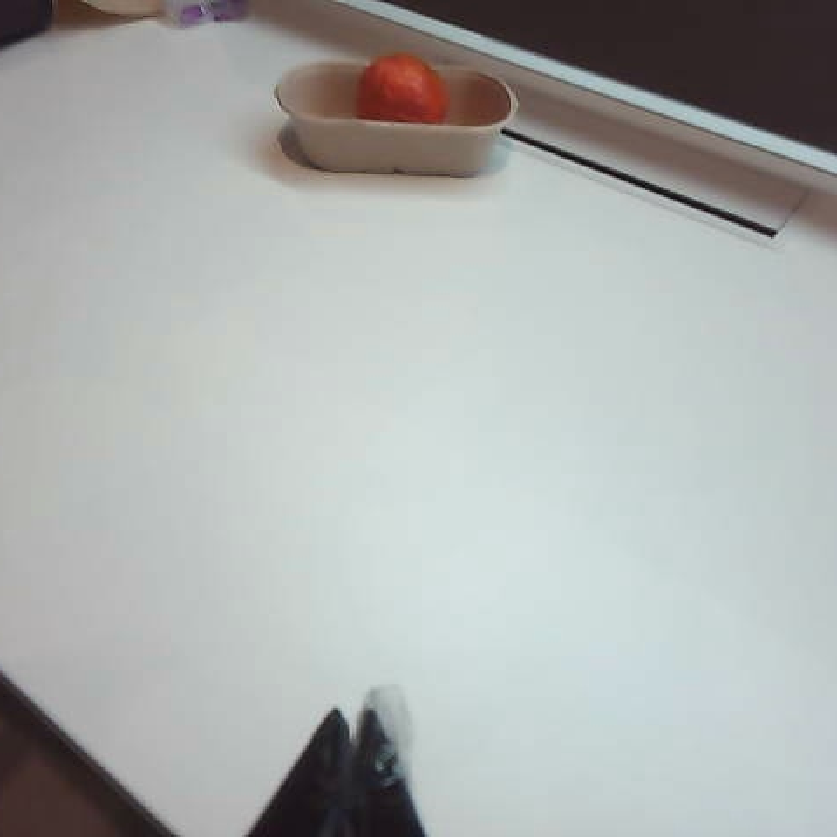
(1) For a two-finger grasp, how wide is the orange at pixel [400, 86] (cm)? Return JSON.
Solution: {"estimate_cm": 7.1}
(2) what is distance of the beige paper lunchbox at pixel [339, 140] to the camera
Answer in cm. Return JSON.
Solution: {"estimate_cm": 61.6}
